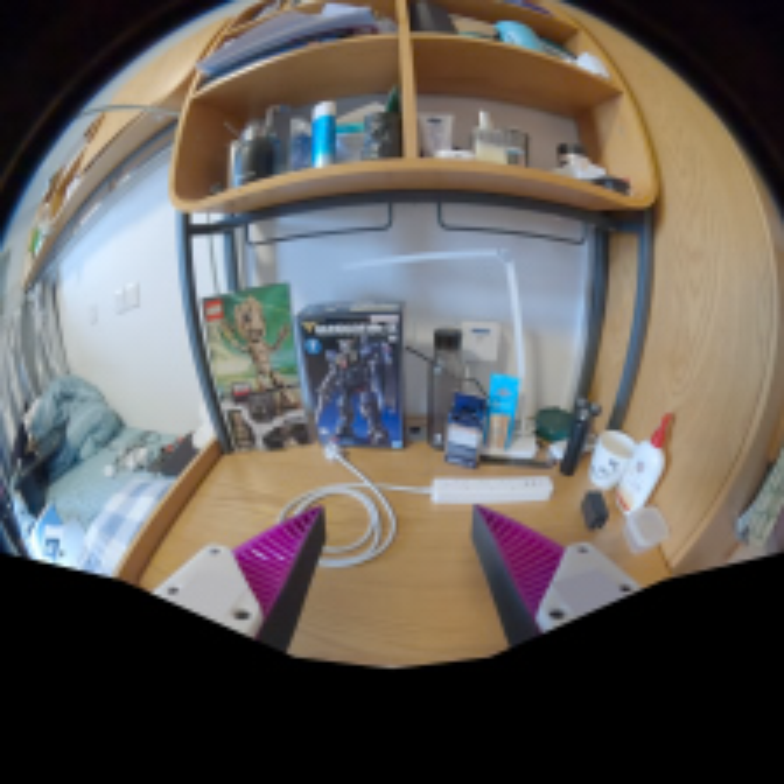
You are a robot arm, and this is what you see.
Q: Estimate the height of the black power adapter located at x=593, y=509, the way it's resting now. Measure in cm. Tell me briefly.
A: I'd say 4.1 centimeters.
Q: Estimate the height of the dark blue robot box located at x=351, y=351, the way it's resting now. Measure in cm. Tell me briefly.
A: I'd say 30.5 centimeters.
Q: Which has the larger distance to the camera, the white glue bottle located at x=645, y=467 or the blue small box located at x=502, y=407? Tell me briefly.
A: The blue small box is deeper.
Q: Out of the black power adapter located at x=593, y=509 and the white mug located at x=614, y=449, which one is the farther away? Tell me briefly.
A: Probably the white mug.
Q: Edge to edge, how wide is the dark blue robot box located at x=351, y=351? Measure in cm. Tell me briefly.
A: Probably around 18.5 centimeters.
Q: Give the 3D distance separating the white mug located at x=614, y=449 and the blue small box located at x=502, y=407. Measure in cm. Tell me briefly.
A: Roughly 26.6 centimeters in a straight line.
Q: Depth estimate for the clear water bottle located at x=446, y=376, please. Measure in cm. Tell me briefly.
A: Somewhere near 57.8 centimeters.
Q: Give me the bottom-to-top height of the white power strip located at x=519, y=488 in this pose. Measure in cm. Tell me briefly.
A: Its top is 2.7 centimeters up.
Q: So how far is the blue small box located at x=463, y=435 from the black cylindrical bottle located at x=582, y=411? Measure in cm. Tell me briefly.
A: The distance is about 23.2 centimeters.
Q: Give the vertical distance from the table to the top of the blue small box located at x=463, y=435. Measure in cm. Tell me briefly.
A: Its top is 13.7 centimeters up.
